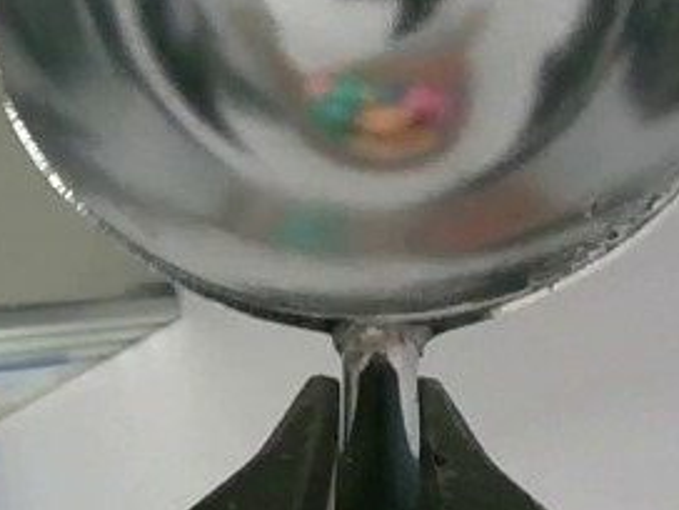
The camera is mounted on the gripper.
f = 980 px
> Let me know whether the spot at pixel column 308, row 496 is farther from the camera than 6.8cm.
Options: No | Yes
Yes
> What's the depth to the spot at pixel column 46, row 263?
Options: 8.2cm | 3.9cm | 36.7cm | 17.4cm
36.7cm
> Can you tell how much farther the camera is from the spot at pixel column 260, row 393 than from the spot at pixel column 667, row 308?
Options: 21.4cm | 15.1cm
15.1cm
> Give an estimate of the distance between the spot at pixel column 193, row 308 and the spot at pixel column 260, row 393.
Options: 4.4cm | 6.3cm
6.3cm
> Check which of the spot at pixel column 193, row 308 and the spot at pixel column 675, row 256 is farther from the camera.
Options: the spot at pixel column 675, row 256 | the spot at pixel column 193, row 308
the spot at pixel column 193, row 308
> Give the 3D distance separating the spot at pixel column 675, row 256 and the spot at pixel column 530, row 328.
Options: 4.4cm | 6.3cm
6.3cm
